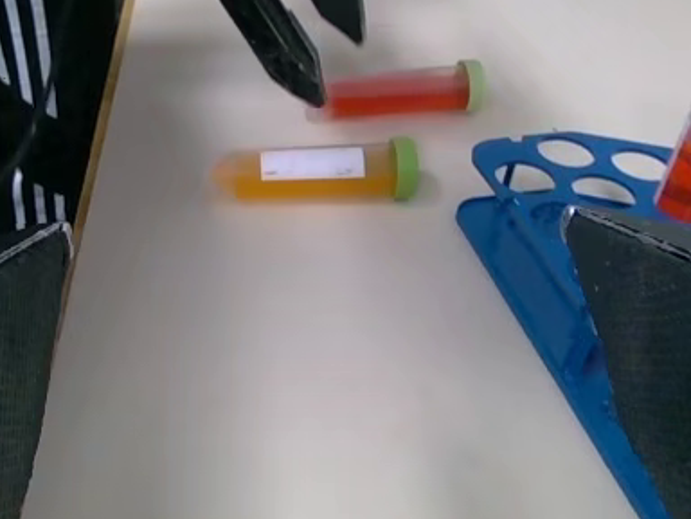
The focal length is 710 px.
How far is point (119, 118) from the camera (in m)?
0.478
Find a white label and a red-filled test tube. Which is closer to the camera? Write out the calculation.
White label: at (332, 163), depth ≈ 38.8 cm
Red-filled test tube: at (456, 87), depth ≈ 46.0 cm
Compare the depths: 38.8 < 46.0
Closer to the camera: white label
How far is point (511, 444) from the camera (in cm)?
27.9
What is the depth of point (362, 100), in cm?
45.3
